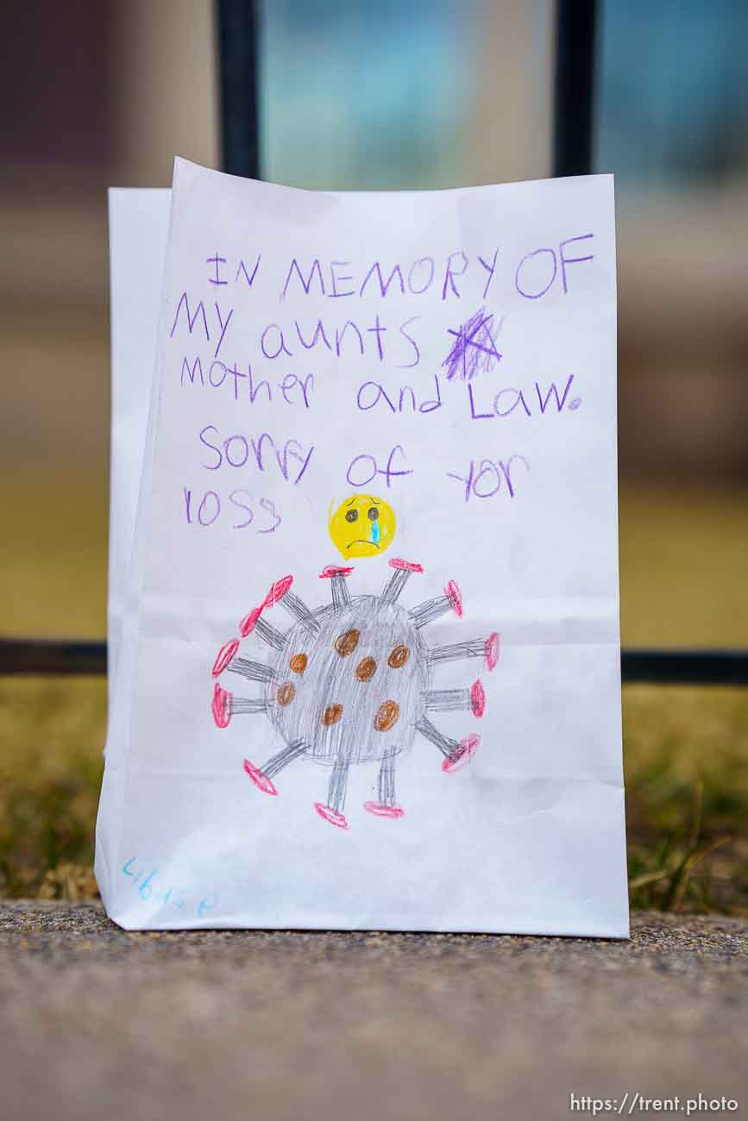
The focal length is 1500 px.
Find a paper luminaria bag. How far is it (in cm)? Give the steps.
Location: (366, 559)
Endpoints: (360, 194), (366, 923)
Size in pixels = sqrt((366 - 360)^2 + (923 - 194)^2) = 729 px
Real size: about 27.0 cm
Depth = focal length * real size / size in pixels = 1500 * 27.0 / 729 = 55.6 cm
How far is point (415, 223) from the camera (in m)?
0.562
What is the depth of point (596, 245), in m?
0.556
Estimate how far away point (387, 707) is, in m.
0.557
